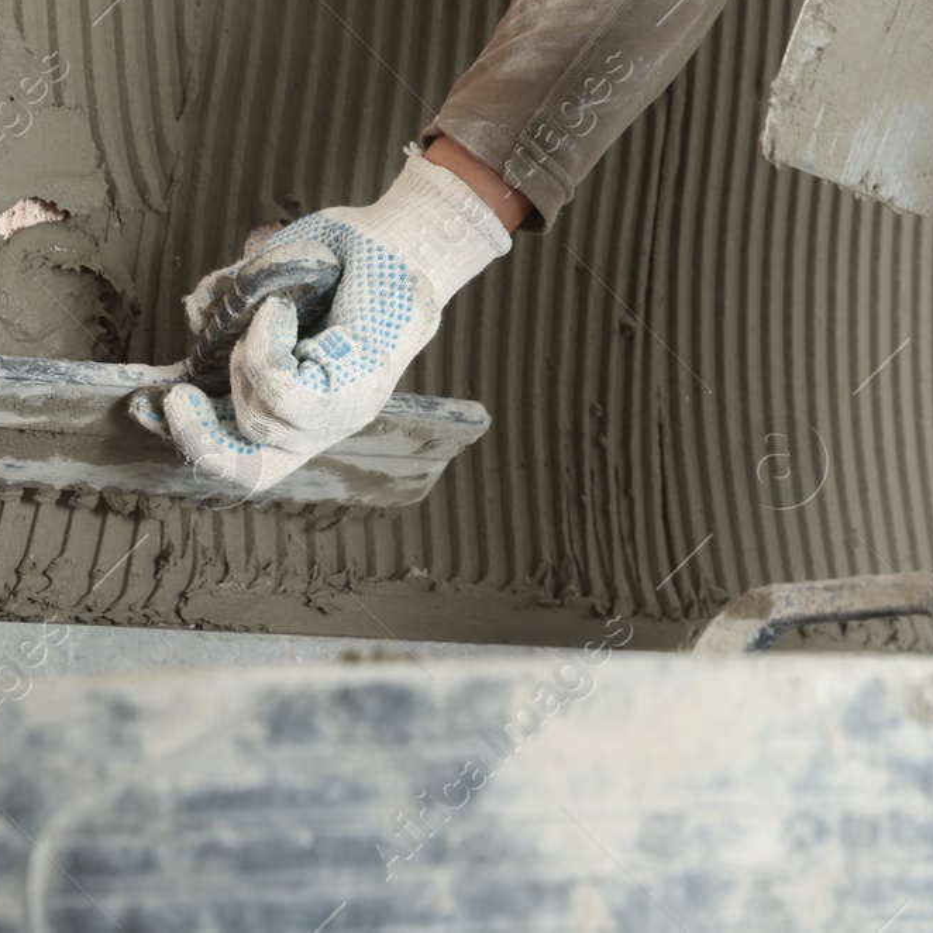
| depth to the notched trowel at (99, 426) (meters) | 1.111 |
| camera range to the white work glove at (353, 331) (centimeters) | 105.8 |
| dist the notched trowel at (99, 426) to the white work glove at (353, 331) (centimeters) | 13.1 |
